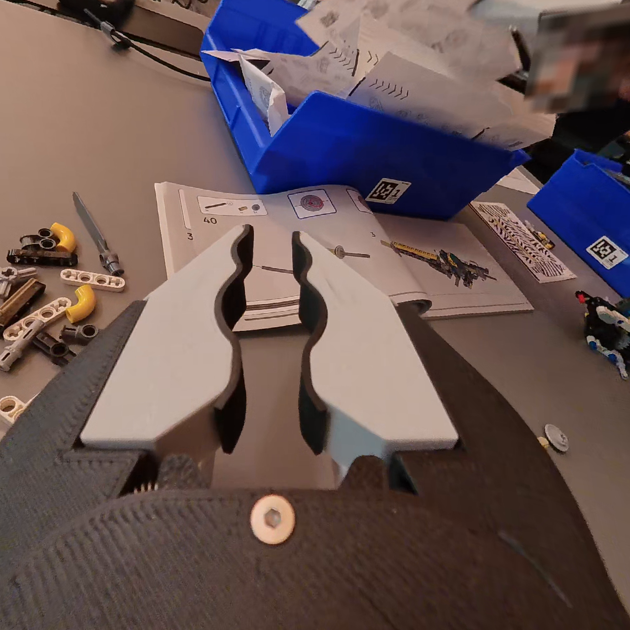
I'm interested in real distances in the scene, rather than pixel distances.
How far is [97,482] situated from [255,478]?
5.14 inches

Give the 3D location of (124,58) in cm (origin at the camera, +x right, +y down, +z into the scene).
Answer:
(-19.6, -26.4, 32.5)

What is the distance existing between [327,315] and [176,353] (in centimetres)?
3.7

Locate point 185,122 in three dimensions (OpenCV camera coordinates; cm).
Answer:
(-12.4, -18.4, 31.3)

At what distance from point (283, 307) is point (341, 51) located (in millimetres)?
197

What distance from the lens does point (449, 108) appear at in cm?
28.4

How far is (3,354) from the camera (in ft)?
0.47

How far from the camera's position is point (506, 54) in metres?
0.28

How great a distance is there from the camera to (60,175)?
8.41 inches

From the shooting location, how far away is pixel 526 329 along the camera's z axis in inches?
15.17

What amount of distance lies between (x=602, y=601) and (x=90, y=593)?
0.06m

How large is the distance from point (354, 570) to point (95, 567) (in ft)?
0.10

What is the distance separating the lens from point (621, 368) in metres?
0.42

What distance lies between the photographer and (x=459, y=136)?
1.032 feet

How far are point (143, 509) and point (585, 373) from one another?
17.15 inches

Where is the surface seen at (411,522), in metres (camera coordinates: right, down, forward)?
(0.012, 0.027, 0.056)

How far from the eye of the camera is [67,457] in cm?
6.1

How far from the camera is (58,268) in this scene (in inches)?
7.15
